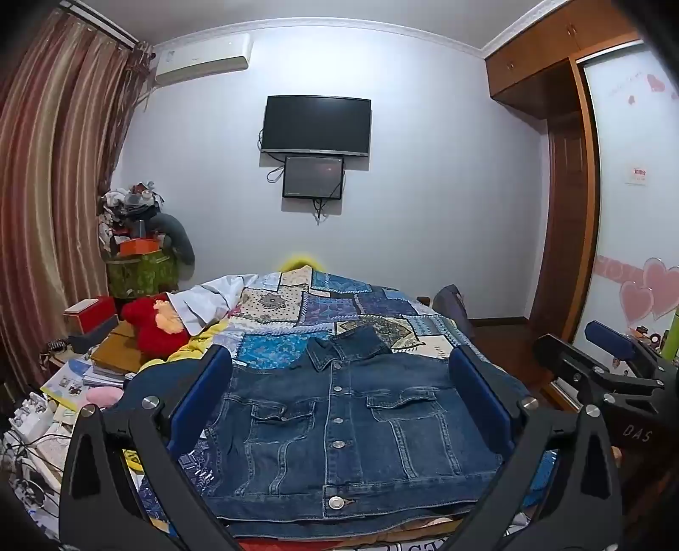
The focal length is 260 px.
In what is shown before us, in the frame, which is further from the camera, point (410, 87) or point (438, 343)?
point (410, 87)

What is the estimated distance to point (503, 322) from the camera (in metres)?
2.084

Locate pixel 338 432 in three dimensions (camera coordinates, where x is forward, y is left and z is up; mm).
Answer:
(325, 2, -229)

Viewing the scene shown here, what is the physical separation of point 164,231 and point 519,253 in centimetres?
287.1

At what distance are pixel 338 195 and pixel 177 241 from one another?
1.197m

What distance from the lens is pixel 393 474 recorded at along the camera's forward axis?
233mm

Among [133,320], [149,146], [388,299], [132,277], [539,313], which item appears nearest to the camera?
[133,320]

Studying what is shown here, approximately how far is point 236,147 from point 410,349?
1.749 meters

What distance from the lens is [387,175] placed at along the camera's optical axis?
5.721ft

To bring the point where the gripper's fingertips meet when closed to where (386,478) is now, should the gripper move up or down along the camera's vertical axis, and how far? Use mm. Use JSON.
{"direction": "down", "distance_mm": 203}

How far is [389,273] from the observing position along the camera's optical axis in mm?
1920

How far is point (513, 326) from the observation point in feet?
6.682

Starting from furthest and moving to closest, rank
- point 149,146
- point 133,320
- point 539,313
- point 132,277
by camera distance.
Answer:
point 539,313 → point 149,146 → point 132,277 → point 133,320

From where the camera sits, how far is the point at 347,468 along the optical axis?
9.69 inches

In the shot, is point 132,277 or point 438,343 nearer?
point 438,343

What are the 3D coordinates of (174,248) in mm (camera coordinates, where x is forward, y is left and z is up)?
(1629, 1208, 179)

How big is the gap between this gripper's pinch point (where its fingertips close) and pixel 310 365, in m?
0.512

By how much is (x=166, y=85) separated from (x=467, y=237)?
287.1 centimetres

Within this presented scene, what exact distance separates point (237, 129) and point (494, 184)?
6.749 ft

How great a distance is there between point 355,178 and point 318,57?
1.051 metres

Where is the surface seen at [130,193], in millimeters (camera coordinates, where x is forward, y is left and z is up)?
(1380, 1527, 577)

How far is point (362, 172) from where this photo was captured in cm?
173.1

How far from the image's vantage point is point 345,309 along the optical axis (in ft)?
3.104

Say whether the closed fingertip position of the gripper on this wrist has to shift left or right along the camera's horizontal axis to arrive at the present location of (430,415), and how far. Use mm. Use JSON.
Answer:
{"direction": "right", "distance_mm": 140}

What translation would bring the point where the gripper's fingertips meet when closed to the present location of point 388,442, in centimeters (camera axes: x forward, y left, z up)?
(16.2, -6.5, -19.3)

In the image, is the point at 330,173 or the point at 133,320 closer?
the point at 133,320

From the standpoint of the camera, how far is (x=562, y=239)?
1.612 metres
